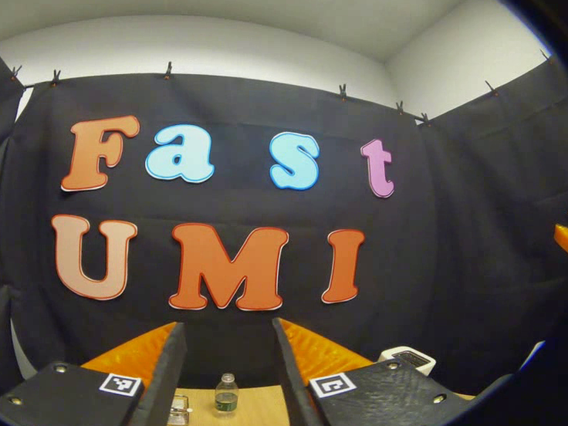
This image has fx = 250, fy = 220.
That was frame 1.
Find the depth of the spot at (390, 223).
90.0 centimetres.
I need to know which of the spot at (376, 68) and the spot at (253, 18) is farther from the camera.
The spot at (376, 68).
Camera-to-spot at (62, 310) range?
50.6 centimetres.
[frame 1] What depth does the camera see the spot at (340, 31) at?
176.9 centimetres.
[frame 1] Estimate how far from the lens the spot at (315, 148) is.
77.3 centimetres.
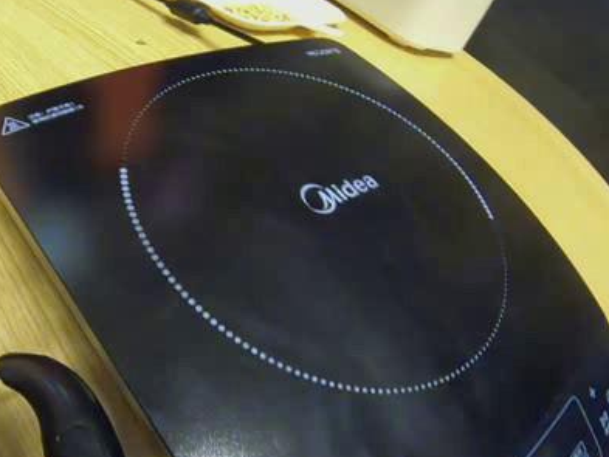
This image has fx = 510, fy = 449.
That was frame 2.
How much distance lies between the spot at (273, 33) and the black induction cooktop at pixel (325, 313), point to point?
31.7 centimetres.
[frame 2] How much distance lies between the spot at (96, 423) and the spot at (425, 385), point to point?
12.3 centimetres.
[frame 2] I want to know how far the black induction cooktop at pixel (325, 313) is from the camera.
17.8 centimetres.
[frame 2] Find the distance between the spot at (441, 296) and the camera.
20.5 centimetres.
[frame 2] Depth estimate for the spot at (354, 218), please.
21.3 centimetres.
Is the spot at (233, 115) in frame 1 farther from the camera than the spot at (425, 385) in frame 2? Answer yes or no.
Yes.
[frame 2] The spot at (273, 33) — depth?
40.3 centimetres.
